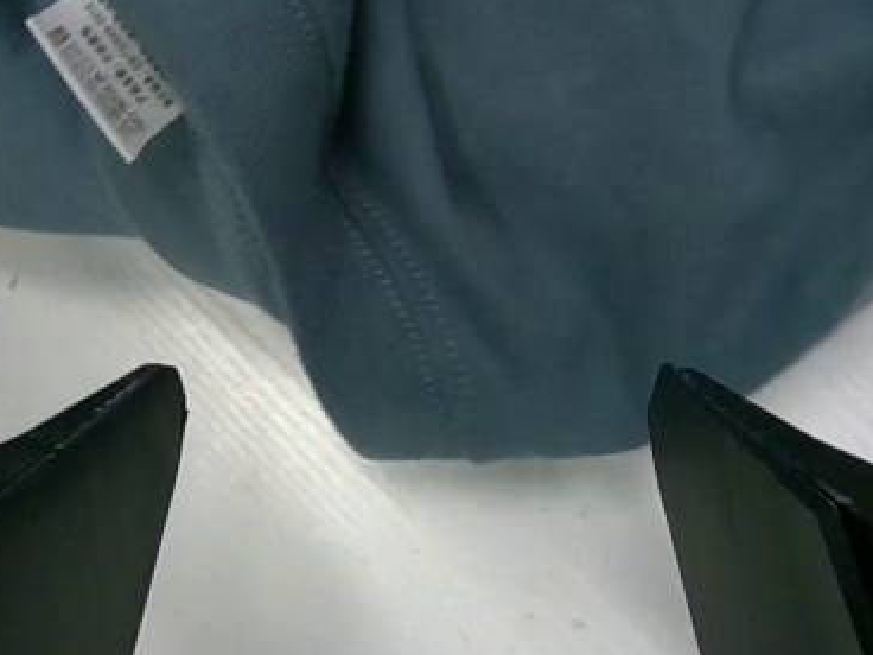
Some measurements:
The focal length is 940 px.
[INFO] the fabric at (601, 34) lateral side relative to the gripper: right
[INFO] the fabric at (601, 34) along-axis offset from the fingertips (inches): 2
